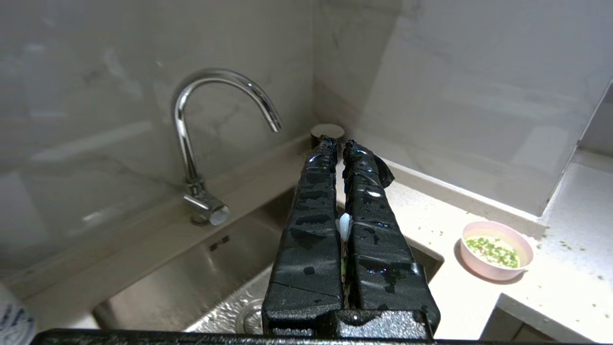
Depth reading at the spot at pixel (x=191, y=216), in cm? Return JSON.
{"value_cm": 68.6}
How much distance lies between the spot at pixel (x=191, y=216) and the spot at pixel (x=155, y=45), point to point, in cm? Return JSON.
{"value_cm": 34.9}
depth of the spot at pixel (x=159, y=16)
Answer in cm. Return JSON.
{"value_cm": 53.2}
Depth check: which is nearer the camera, the spot at pixel (x=75, y=93) or the spot at pixel (x=223, y=110)? Return JSON.
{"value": "spot at pixel (x=75, y=93)"}
How much distance separates the camera from the spot at pixel (x=56, y=322), in cm? Return JSON.
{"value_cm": 49.1}
quick check: the spot at pixel (x=155, y=45) or the spot at pixel (x=60, y=79) closer to cam? Return JSON.
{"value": "spot at pixel (x=60, y=79)"}
How far is it from the spot at pixel (x=60, y=79) over to the spot at pixel (x=56, y=322), in cm? Return JSON.
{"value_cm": 37.9}
